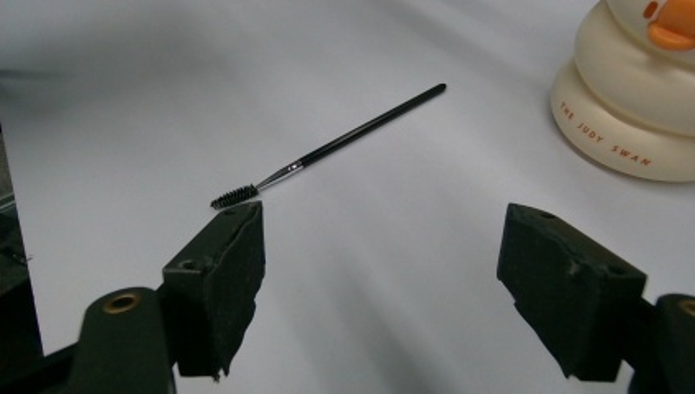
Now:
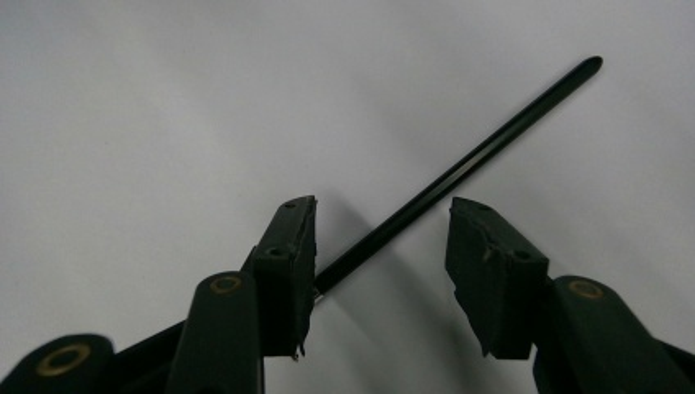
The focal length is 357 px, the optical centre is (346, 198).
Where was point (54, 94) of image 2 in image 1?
[182, 92]
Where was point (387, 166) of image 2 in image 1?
[339, 121]
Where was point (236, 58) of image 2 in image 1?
[274, 82]
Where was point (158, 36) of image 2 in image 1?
[238, 73]
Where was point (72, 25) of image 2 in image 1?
[198, 69]
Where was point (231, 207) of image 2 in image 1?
[260, 135]
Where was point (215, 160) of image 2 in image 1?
[256, 117]
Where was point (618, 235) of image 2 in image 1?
[446, 147]
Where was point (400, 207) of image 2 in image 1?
[343, 135]
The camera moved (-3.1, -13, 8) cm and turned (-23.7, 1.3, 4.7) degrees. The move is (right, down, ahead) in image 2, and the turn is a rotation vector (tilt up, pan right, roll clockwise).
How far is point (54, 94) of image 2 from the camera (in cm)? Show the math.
Same point in image 1: (182, 92)
Lens distortion: small
Without the rotation = (182, 92) rotated by (23.7, -1.3, -4.7) degrees = (113, -87)
Disparity in y = -87 - 94 = -181 px
Pixels from centre = -87 - 198 = -285 px
Depth = (focal length · move down - pixels from centre · move ahead) / disparity = (357 · (-13) - (-285) · 8) / (-181) = (-4641 - (-2280)) / (-181) = -2361 / (-181) = 13.0 cm
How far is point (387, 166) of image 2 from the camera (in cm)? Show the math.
Same point in image 1: (339, 121)
Lens distortion: small
Without the rotation = (339, 121) rotated by (23.7, -1.3, -4.7) degrees = (314, -59)
Disparity in y = -59 - 166 = -225 px
Pixels from centre = -59 - 198 = -257 px
Depth = (focal length · move down - pixels from centre · move ahead) / disparity = (357 · (-13) - (-257) · 8) / (-225) = (-4641 - (-2056)) / (-225) = -2585 / (-225) = 11.5 cm
